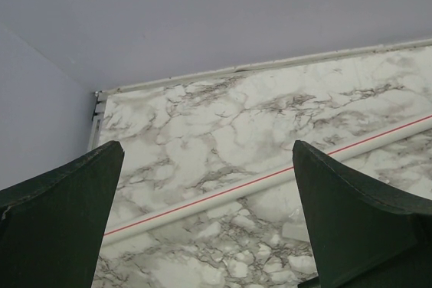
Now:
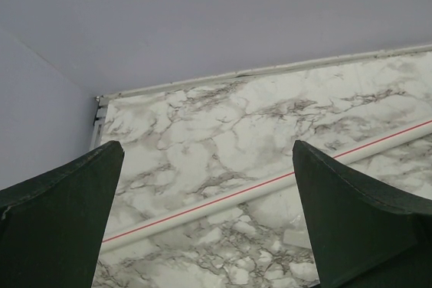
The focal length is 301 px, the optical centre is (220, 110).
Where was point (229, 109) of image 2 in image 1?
[228, 104]
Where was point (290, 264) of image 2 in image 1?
[289, 257]
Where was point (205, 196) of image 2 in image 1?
[204, 190]
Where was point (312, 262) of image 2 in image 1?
[311, 255]
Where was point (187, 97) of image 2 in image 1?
[186, 92]
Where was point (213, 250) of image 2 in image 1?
[212, 244]
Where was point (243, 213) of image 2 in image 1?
[242, 207]
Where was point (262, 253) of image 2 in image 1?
[261, 246]
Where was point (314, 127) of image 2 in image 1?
[313, 122]
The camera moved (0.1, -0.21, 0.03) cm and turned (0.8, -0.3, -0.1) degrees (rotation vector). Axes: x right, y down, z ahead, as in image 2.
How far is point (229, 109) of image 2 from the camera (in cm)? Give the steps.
In image 1: (228, 104)
Lens distortion: small
Corrected for the turn = (228, 104) rotated by (-0.8, 0.3, 0.1) degrees = (230, 108)
Parallax in x = 230 - 229 = 1 px, too small to triangulate
Depth ≈ 57.3 cm
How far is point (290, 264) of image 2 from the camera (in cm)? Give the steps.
In image 1: (289, 257)
Lens distortion: small
Corrected for the turn = (289, 257) rotated by (-0.8, 0.3, 0.1) degrees = (291, 263)
Parallax in x = 291 - 290 = 1 px, too small to triangulate
Depth ≈ 42.3 cm
